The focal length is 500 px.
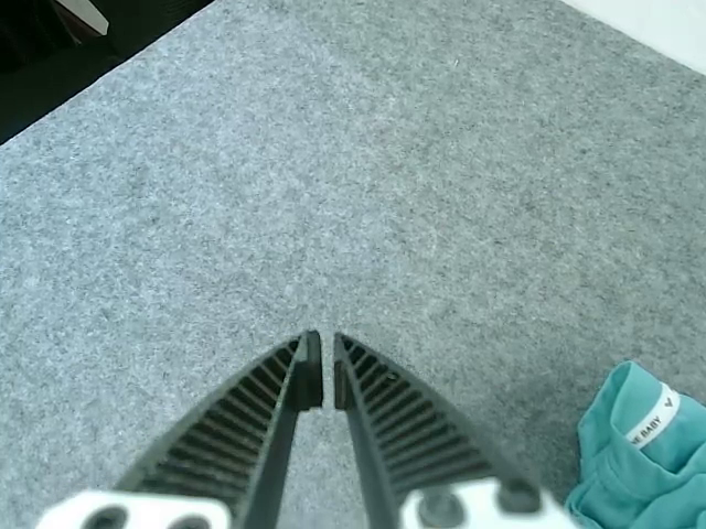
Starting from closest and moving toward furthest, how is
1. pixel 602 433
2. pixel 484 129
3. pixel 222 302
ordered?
pixel 602 433, pixel 222 302, pixel 484 129

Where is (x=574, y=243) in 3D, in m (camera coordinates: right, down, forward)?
(0.146, -0.015, 0.327)

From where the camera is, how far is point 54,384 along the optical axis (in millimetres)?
289

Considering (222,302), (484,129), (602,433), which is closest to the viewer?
(602,433)

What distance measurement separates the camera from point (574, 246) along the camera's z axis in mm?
327

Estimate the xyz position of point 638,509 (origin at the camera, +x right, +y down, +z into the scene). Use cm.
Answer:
(13.8, 11.8, 24.0)

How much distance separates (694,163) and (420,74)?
207 millimetres

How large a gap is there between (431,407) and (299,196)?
26.0 centimetres

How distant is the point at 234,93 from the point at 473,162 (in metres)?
0.188

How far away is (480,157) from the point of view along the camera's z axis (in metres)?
0.357

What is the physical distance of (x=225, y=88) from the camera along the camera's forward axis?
15.07 inches

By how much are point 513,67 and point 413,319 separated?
22.5 centimetres

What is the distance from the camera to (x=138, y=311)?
308 millimetres

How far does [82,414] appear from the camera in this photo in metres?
0.283

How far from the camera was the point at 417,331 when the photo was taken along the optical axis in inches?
11.95

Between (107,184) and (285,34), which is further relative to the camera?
(285,34)

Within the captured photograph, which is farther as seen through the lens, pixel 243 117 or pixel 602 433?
pixel 243 117

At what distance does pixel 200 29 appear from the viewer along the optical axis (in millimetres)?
409

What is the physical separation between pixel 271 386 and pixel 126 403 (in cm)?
20.9

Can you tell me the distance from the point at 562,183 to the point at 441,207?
0.284ft

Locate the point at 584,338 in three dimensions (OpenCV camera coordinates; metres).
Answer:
(0.140, 0.044, 0.301)

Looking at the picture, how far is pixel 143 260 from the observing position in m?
0.323

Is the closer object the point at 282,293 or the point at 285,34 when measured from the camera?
the point at 282,293
